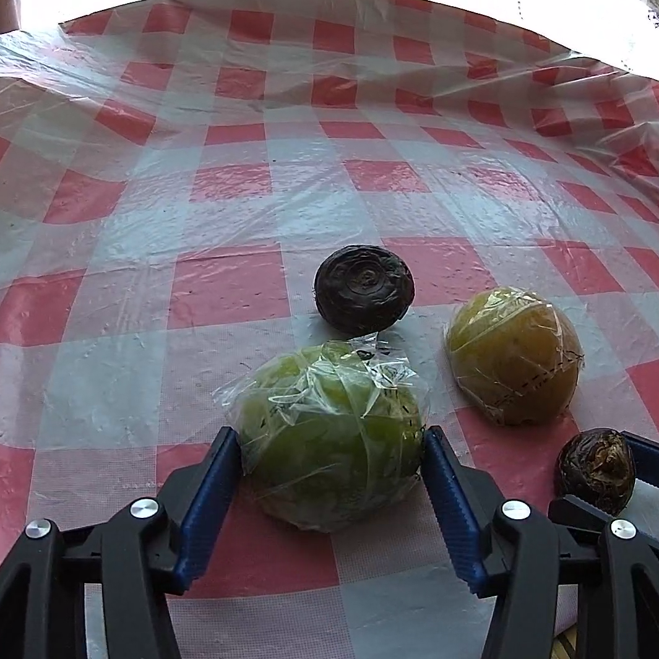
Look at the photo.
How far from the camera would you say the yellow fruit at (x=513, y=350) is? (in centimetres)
13.0 centimetres
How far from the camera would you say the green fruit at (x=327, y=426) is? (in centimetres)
9.6 centimetres
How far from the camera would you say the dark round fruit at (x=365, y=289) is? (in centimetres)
15.1 centimetres
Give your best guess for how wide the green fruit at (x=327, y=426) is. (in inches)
2.1 inches
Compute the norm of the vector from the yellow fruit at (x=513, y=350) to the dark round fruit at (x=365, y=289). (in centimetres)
6.2 centimetres
